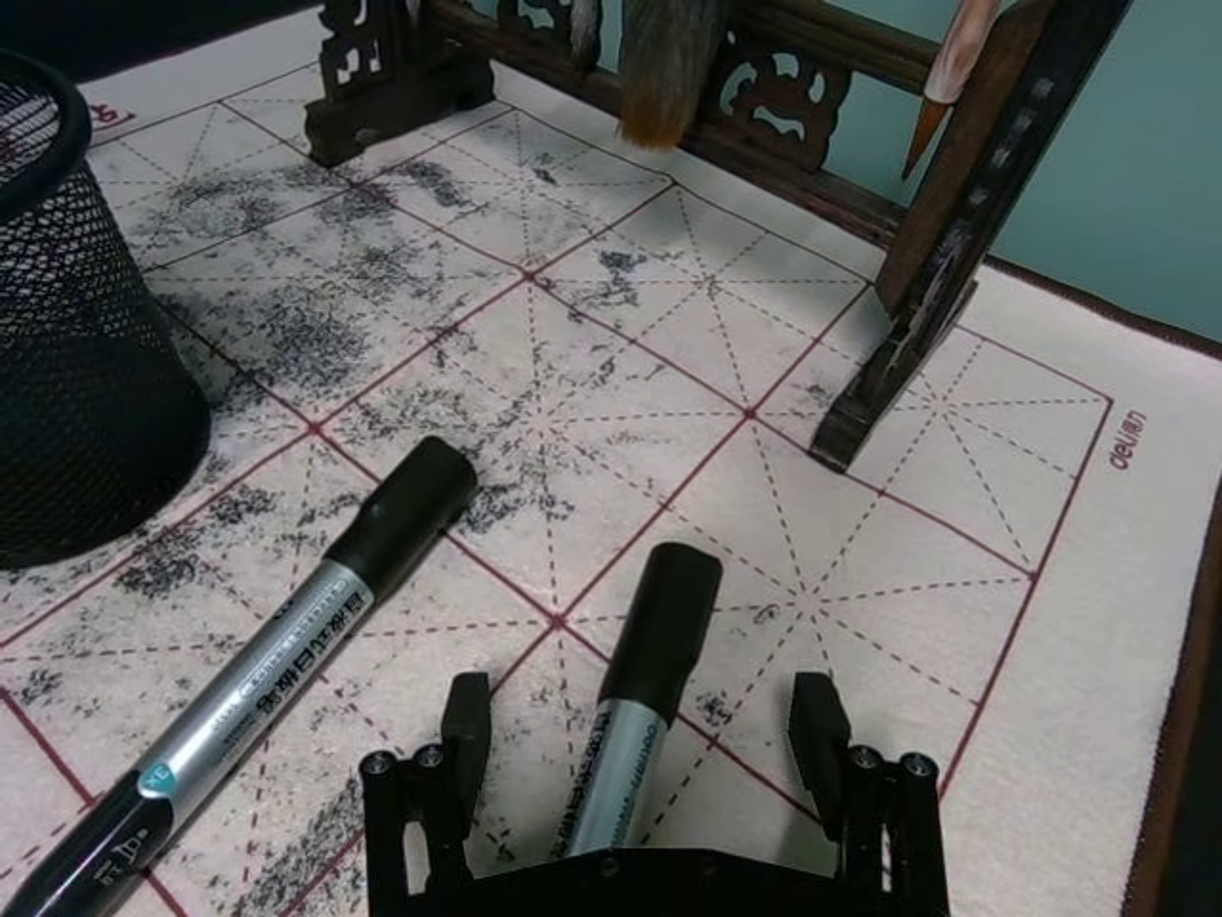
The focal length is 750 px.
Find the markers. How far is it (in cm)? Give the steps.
Position in the image: (287, 650)
Endpoints: (217, 673), (272, 721)
Apparent size = √((272 − 217)² + (721 − 673)²) = 73 px
Real size ≈ 1.7 cm
Distance from the camera = focal length × real size / apparent size = 750 × 1.7 / 73 = 17.5 cm
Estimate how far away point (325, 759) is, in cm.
17.6
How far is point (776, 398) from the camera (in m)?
0.26
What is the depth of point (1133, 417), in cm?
27.1
